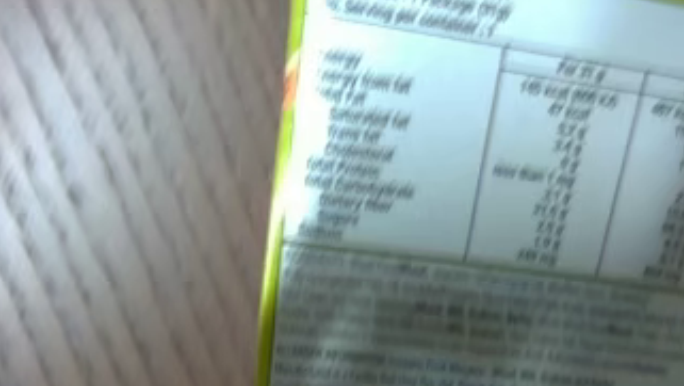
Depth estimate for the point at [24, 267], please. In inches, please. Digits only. 5.7
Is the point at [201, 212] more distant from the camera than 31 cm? No
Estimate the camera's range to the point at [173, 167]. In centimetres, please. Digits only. 13.7
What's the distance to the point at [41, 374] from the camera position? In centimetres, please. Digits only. 15.0
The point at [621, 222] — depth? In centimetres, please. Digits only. 10.6
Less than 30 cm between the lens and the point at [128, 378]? Yes
